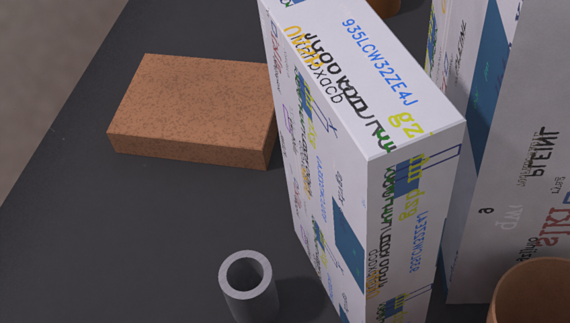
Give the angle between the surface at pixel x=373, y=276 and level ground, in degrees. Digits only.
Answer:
90
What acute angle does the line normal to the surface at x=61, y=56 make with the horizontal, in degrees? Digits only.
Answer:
0
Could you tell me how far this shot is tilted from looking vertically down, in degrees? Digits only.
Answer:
37
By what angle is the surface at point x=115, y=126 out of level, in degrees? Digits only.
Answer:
0
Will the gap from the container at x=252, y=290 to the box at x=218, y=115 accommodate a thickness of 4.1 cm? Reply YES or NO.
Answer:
YES
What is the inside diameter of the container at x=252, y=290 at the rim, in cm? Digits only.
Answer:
2.2
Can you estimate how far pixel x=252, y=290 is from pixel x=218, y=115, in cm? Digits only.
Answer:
15.4
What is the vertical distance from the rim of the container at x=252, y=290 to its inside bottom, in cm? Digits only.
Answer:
4.0
